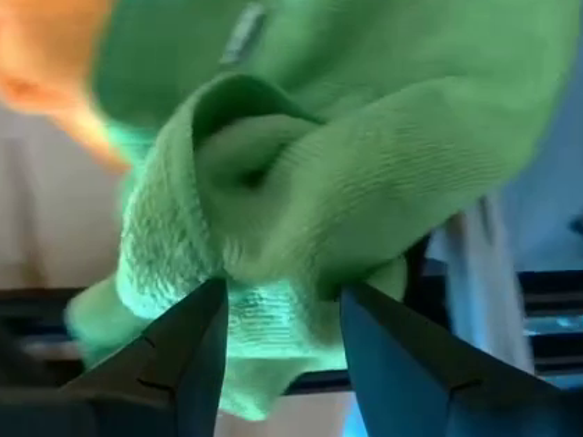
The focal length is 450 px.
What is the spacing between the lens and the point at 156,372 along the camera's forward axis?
6.1 centimetres

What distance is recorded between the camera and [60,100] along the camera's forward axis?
0.144m

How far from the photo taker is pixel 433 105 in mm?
140

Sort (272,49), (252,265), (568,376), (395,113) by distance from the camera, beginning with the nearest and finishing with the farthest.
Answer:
(252,265) < (395,113) < (272,49) < (568,376)

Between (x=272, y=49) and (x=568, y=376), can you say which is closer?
(x=272, y=49)

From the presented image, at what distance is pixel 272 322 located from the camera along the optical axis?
0.118m

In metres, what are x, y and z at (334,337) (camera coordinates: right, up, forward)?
(0.011, -0.032, 0.124)

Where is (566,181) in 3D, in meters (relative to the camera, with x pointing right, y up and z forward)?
(0.159, 0.021, 0.277)

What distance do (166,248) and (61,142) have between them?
0.365 feet

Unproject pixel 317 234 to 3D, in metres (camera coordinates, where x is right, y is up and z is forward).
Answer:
(0.006, -0.004, 0.115)

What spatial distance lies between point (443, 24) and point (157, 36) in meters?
0.094

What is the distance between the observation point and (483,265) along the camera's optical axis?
0.176 metres

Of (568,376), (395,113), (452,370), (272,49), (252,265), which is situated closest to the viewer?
(452,370)

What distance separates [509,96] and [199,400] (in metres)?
0.136

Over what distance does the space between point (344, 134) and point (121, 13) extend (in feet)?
0.258

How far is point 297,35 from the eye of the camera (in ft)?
0.503

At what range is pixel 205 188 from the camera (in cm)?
11.9

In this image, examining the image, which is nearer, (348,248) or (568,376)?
(348,248)

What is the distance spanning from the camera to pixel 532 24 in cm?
14.6

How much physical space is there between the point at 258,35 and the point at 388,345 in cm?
11.8

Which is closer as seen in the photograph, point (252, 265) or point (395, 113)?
point (252, 265)

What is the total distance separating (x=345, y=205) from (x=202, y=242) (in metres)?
0.038

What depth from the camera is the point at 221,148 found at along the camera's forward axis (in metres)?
0.125
